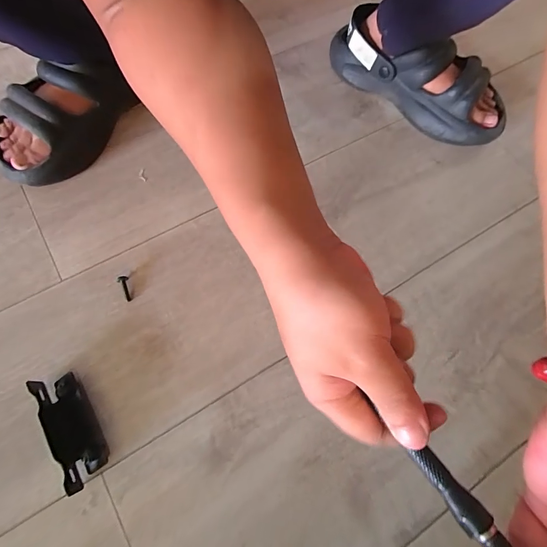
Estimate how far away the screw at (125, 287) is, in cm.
37.4
